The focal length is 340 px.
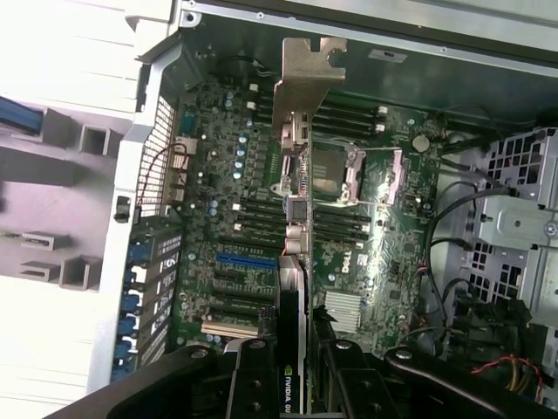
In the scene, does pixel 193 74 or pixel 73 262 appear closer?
pixel 193 74

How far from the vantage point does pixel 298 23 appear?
24.7 centimetres

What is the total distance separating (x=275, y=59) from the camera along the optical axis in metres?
0.331

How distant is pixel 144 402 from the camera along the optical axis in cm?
8.2

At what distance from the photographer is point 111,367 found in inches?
9.87

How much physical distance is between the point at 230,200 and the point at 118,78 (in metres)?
0.203

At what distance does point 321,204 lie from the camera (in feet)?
1.315

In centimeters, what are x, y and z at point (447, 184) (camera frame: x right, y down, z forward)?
(20.5, -3.5, 41.3)

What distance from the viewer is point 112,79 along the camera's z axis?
16.18 inches

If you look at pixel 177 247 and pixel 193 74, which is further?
pixel 177 247

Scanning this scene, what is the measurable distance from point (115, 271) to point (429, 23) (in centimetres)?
43.9

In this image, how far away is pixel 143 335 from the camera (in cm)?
30.5

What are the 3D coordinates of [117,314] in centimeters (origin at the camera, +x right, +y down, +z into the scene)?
(-11.7, 7.4, 24.9)

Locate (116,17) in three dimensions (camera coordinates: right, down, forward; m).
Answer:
(-0.195, -0.235, 0.408)

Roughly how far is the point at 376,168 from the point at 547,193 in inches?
6.61

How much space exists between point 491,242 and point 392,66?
7.51 inches

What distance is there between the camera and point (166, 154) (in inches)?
13.68

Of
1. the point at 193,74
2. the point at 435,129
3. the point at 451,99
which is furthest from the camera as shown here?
the point at 435,129

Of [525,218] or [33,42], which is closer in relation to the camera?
[525,218]

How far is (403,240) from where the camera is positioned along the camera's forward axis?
0.406 metres

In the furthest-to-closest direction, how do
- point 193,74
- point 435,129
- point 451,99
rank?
point 435,129
point 451,99
point 193,74

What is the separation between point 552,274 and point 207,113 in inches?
15.57

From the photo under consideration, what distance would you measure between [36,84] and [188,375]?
46.0 cm
